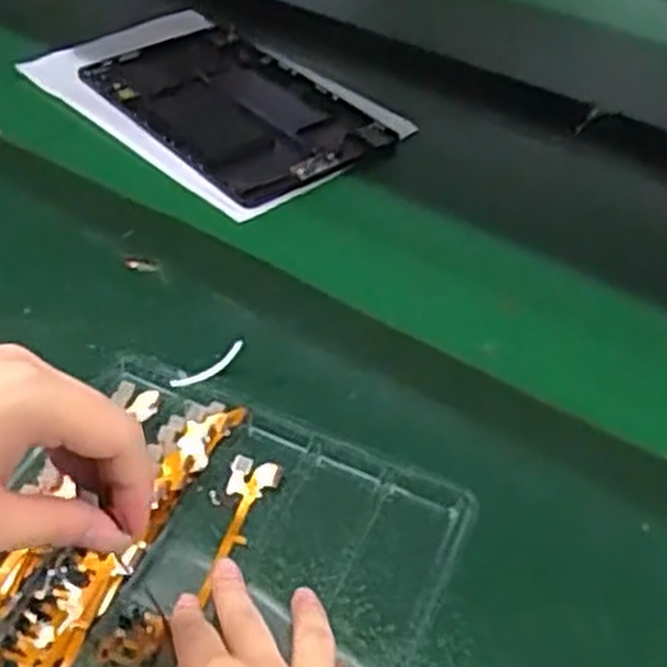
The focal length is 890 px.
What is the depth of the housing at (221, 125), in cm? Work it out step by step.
Edge pixels: (81, 72), (399, 139)
Real size ≈ 26.5 cm
Size in pixels = √((399 − 81)² + (139 − 72)²) = 325 px
Distance from the camera = focal length × real size ÷ size in pixels = 890 × 26.5 ÷ 325 = 72.6 cm
